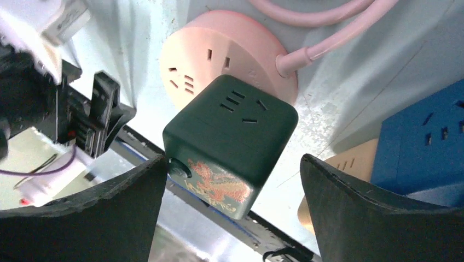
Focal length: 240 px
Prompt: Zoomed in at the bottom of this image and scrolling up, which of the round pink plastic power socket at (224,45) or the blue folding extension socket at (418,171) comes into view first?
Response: The blue folding extension socket.

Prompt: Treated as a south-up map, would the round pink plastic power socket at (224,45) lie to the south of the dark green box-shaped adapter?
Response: Yes.

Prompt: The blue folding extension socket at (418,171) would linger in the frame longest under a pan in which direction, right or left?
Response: Right.

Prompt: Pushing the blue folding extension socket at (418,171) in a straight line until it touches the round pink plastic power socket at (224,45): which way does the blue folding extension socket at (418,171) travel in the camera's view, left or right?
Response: Left.

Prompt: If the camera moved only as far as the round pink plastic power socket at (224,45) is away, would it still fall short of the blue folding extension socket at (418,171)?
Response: No.

